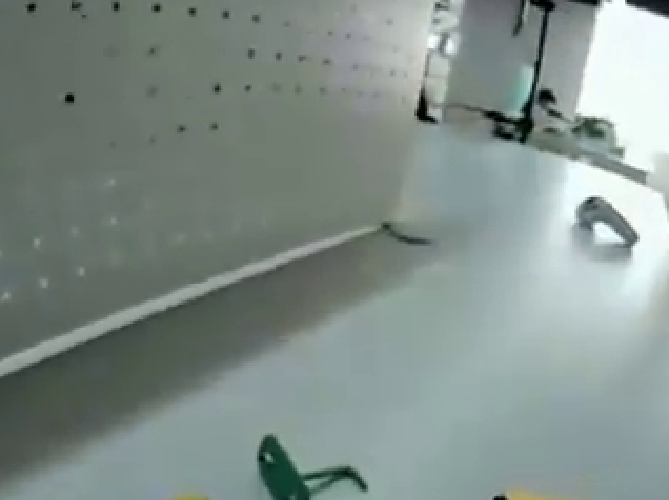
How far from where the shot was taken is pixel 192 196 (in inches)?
11.64

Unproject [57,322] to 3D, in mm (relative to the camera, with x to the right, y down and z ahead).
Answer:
(-173, 41, 238)

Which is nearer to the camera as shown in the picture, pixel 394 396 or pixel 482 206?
pixel 394 396

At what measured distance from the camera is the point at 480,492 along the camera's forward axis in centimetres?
18.8

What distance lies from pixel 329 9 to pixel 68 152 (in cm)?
22.7

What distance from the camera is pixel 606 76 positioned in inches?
168.72

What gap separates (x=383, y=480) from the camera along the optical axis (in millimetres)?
192

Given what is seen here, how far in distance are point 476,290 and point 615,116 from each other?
17.374 ft

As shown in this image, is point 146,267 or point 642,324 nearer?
point 146,267

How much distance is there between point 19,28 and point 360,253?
1.156 feet

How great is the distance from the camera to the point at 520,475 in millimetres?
198

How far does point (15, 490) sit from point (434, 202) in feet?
2.01

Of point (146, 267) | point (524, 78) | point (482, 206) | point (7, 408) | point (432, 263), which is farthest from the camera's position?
point (524, 78)

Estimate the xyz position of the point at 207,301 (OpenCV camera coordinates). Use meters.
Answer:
(-0.095, 0.037, 0.323)

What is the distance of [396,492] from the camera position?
18.6cm

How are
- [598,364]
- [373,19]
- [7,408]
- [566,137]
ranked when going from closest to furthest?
[7,408], [598,364], [373,19], [566,137]

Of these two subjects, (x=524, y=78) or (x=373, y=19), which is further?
(x=524, y=78)

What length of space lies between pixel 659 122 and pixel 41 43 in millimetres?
5700

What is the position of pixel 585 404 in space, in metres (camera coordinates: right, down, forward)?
(0.172, 0.102, 0.257)

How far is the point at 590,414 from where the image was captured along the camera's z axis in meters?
0.25

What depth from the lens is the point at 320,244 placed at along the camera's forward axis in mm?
435

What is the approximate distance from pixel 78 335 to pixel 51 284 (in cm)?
4.2

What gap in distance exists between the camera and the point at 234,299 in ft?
1.08
